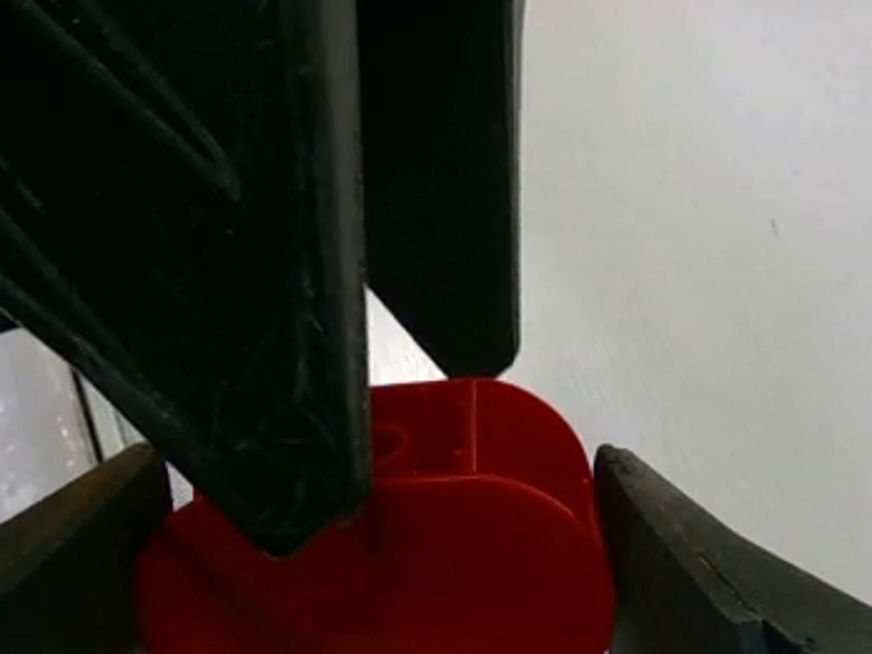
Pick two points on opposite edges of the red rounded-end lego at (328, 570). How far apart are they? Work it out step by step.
Physical span ≈ 5.9 cm
Edges: (138, 590), (599, 542)
Apparent span = √((599 - 138)² + (590 - 542)²) = 463 px
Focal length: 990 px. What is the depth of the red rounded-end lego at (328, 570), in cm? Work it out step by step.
Depth = focal length × physical span / apparent span = 990 × 5.9 / 463 = 12.6 cm
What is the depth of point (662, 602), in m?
0.103
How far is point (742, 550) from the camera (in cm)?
10.1
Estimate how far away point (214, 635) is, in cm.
12.6
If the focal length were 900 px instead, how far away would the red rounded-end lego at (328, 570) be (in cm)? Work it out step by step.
Depth = focal length × physical span / apparent span = 900 × 5.9 / 463 = 11.5 cm
